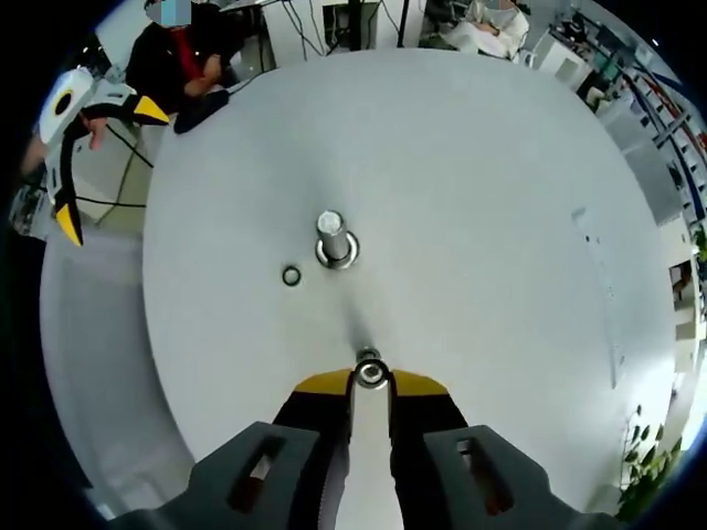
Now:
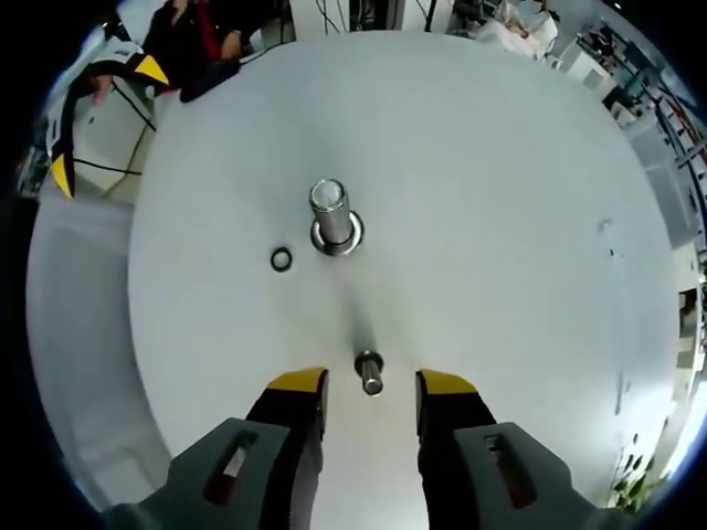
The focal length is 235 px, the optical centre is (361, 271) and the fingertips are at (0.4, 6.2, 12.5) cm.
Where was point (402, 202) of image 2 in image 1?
[391, 216]
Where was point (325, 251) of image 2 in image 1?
[328, 266]
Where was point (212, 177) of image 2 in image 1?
[217, 206]
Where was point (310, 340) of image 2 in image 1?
[321, 346]
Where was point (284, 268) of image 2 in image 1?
[294, 283]
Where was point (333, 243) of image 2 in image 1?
[335, 259]
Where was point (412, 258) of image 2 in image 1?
[402, 265]
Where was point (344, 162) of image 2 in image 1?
[337, 181]
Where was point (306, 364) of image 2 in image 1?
[329, 369]
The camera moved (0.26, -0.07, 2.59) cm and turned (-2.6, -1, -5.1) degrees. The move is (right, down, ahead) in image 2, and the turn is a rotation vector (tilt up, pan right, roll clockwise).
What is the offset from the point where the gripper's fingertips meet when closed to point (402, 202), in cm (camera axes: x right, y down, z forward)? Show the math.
Same point in image 1: (391, 216)
Lens distortion: small
With the camera's turn undone = (391, 216) rotated by (2.6, 1, 5.1) degrees = (401, 208)
Disparity in y = 208 - 202 = 6 px, too small to triangulate
Depth by eye: about 17.8 cm
Right of the camera: about 3.2 cm
Down from the camera: about -5.4 cm
From the fingertips = (right, down, depth) - fingertips = (3.2, -5.4, 17.8) - (0.4, 6.2, 12.5) = (2.8, -11.6, 5.3) cm
Would the fingertips close on that exact spot? no
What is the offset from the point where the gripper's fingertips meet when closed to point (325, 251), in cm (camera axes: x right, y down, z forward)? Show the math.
Same point in image 1: (328, 266)
Lens distortion: small
With the camera's turn undone = (328, 266) rotated by (2.6, 1, 5.1) degrees = (333, 253)
Disparity in x = 333 - 325 = 8 px, too small to triangulate
Depth by eye: about 15.3 cm
Right of the camera = (x - centre x) * depth / focal length = (325 - 361) * 15.3 / 235 = -2.3 cm
Down from the camera = (y - centre y) * depth / focal length = (251 - 271) * 15.3 / 235 = -1.3 cm
From the fingertips = (right, down, depth) - fingertips = (-2.3, -1.3, 15.3) - (0.4, 6.2, 12.5) = (-2.7, -7.5, 2.8) cm
Would the fingertips close on that exact spot? no
